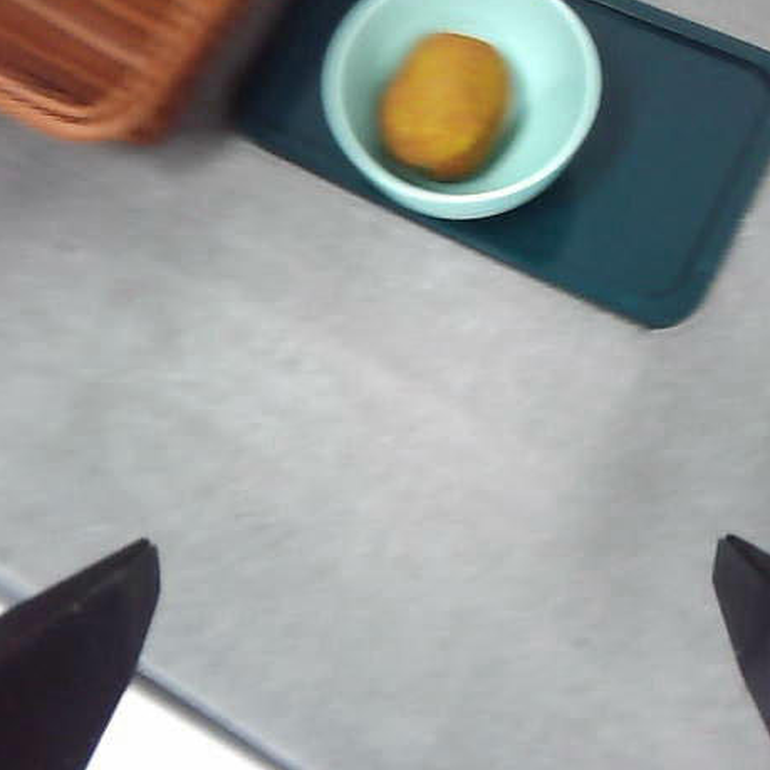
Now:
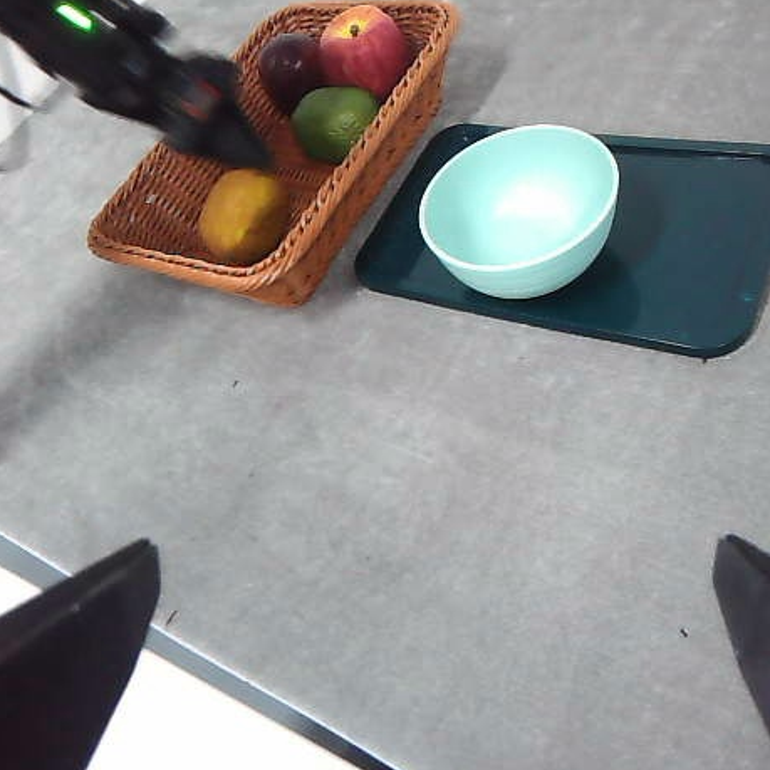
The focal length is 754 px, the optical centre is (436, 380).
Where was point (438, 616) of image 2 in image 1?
[323, 594]
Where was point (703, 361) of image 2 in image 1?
[643, 331]
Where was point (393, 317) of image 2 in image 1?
[283, 192]
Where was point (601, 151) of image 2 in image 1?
[586, 41]
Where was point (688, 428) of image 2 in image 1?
[617, 411]
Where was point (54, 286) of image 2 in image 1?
out of view
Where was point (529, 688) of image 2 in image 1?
[416, 683]
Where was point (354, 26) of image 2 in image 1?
out of view
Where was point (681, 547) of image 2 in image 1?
[590, 549]
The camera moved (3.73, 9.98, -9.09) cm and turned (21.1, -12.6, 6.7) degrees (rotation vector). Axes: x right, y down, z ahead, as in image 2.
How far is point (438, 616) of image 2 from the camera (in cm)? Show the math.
Same point in image 1: (323, 594)
Lens distortion: small
With the camera's turn undone = (323, 594) rotated by (-21.1, 12.6, -6.7) degrees = (535, 949)
Shift in y = 949 − 616 = 333 px
Pixels from centre = 949 − 380 = 569 px
Depth = (focal length × move down − pixels from centre × move ahead) / shift = (754 × 9.98 − 569 × (-9.09)) / 333 = (7524.92 − (-5172.21)) / 333 = 12697.13 / 333 = 38.1 cm
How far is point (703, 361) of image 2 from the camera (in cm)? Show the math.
Same point in image 1: (643, 331)
Lens distortion: small
With the camera's turn undone = (643, 331) rotated by (-21.1, 12.6, -6.7) degrees = (860, 587)
Shift in y = 587 − 361 = 226 px
Pixels from centre = 587 − 380 = 207 px
Depth = (focal length × move down − pixels from centre × move ahead) / shift = (754 × 9.98 − 207 × (-9.09)) / 226 = (7524.92 − (-1881.63)) / 226 = 9406.55 / 226 = 41.6 cm
